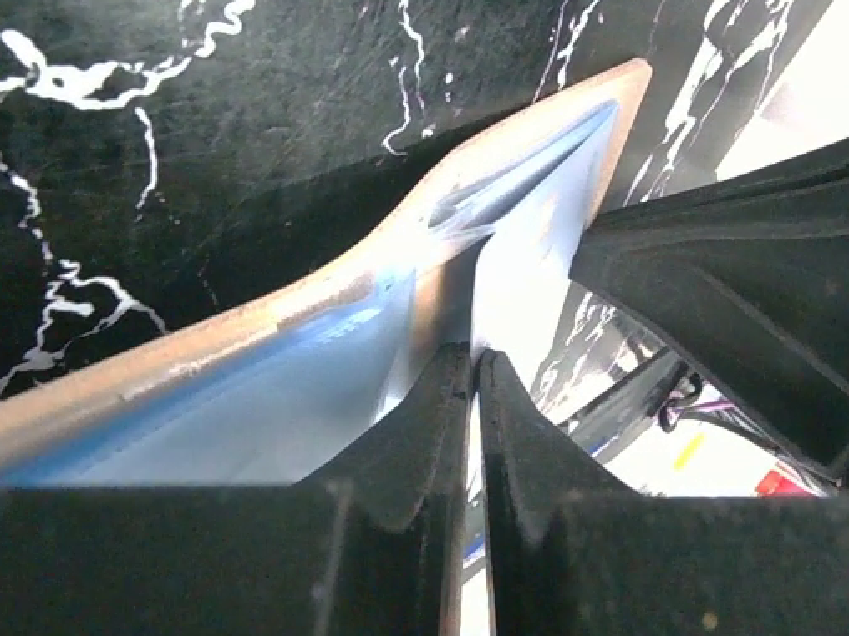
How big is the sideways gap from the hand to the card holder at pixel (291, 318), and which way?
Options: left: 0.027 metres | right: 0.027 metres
left: 0.027 metres
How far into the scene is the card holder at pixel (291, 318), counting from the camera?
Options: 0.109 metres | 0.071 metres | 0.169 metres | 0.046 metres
0.109 metres
